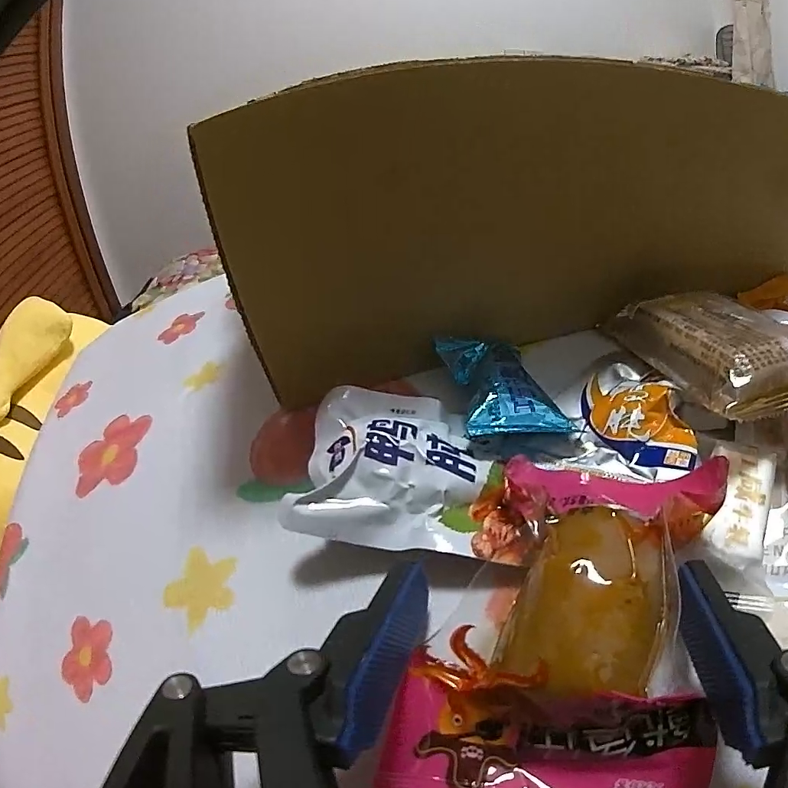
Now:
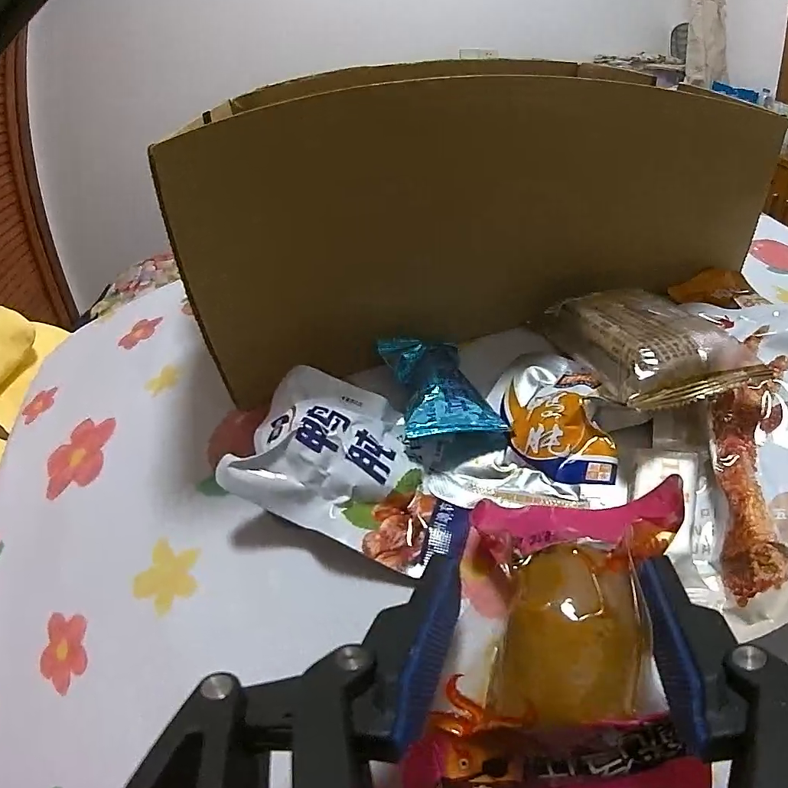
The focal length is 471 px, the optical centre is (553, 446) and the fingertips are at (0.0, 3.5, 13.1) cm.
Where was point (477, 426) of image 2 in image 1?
[544, 427]
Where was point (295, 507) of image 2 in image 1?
[377, 531]
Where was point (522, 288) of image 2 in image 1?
[588, 290]
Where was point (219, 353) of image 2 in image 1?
[263, 348]
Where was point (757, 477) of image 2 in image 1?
out of view
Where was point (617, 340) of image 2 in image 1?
[705, 344]
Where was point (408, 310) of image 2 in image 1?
[466, 311]
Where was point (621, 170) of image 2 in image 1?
[697, 167]
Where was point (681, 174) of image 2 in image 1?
[755, 174]
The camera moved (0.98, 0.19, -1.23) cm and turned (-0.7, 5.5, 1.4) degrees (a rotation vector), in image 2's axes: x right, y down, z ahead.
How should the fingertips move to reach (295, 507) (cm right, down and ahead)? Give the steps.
Same point in image 1: (377, 531)
Lens distortion: too large to triangulate
Depth by eye ≈ 13.3 cm
Right of the camera ≈ -8.2 cm
Down from the camera ≈ 1.9 cm
Offset = (right, down, depth) − fingertips = (-8.2, 1.9, 13.3) − (0.0, 3.5, 13.1) = (-8.2, -1.6, 0.2) cm
Between the fingers? no
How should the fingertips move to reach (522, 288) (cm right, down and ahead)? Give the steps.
Same point in image 1: (588, 290)
Lens distortion: too large to triangulate
Depth by eye ≈ 20.7 cm
Right of the camera ≈ -1.4 cm
Down from the camera ≈ -7.2 cm
Offset = (right, down, depth) − fingertips = (-1.4, -7.2, 20.7) − (0.0, 3.5, 13.1) = (-1.4, -10.7, 7.6) cm
Between the fingers? no
